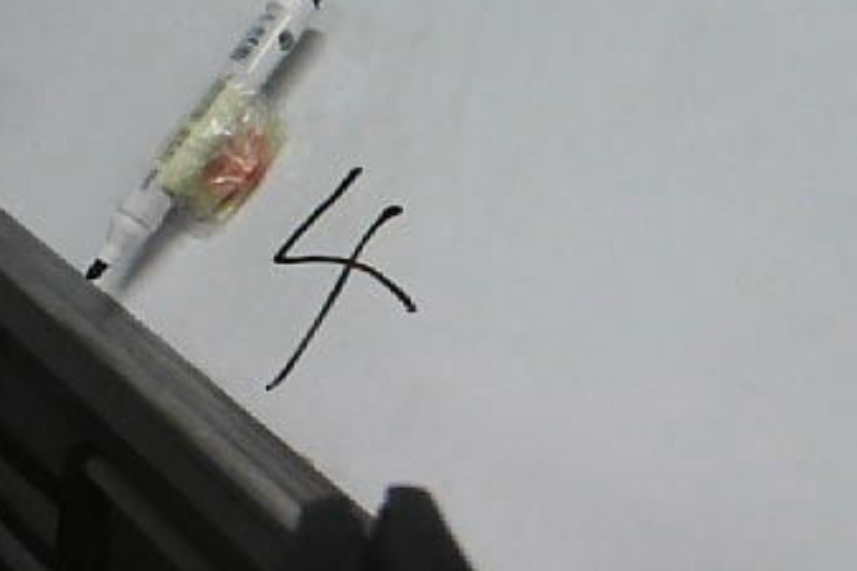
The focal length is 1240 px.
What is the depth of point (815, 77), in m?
0.359
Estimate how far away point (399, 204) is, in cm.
40.2
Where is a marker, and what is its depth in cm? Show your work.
Location: (214, 156)
Edge pixels: (186, 118), (262, 173)
Size in the image = sqrt((262 - 186)^2 + (173 - 118)^2) = 94 px
Real size ≈ 3.3 cm
Distance from the camera = focal length * real size / size in the image = 1240 * 3.3 / 94 = 43.5 cm
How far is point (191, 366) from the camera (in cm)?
40.3
